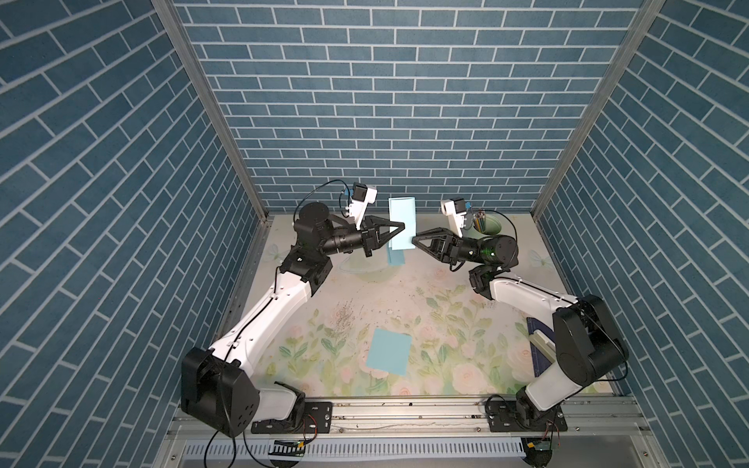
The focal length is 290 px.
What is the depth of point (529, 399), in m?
0.65
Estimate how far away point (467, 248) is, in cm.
66.2
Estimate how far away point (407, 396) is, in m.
0.79
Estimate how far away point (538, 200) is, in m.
1.22
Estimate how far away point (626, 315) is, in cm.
80.8
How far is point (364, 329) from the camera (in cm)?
90.6
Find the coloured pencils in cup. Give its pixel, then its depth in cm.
(478, 218), 98.1 cm
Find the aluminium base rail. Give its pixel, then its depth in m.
(628, 417), 0.764 m
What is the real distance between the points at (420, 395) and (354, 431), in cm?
19.4
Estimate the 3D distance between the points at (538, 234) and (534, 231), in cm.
2.0
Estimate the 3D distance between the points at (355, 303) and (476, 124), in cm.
72.5
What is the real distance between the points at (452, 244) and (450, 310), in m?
0.38
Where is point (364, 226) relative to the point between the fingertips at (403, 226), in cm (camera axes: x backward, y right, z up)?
5.8, -8.1, -0.3
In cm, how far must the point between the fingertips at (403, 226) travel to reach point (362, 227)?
10.5
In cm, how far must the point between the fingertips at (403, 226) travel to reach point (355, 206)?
12.0
